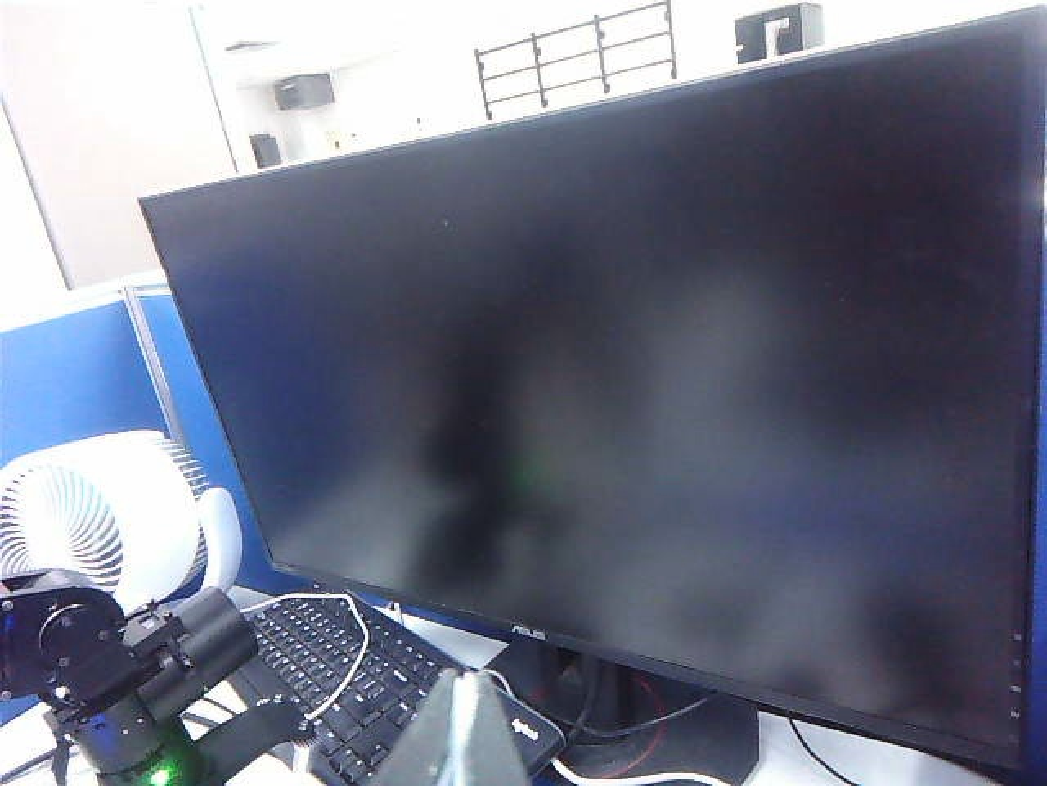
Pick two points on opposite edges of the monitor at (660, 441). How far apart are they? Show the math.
Real span ≈ 31.6 cm
Opposite edges: (592, 105), (711, 686)
Span in the image = √((711 - 592)² + (686 - 105)²) = 593 px
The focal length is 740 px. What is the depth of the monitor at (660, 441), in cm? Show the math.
Depth = focal length · real span / span in the image = 740 · 31.6 / 593 = 39.4 cm
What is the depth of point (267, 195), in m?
0.446
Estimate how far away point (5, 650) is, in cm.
40.1
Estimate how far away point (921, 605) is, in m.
0.340
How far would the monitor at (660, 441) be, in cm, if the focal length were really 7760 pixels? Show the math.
Depth = focal length · real span / span in the image = 7760 · 31.6 / 593 = 413.5 cm
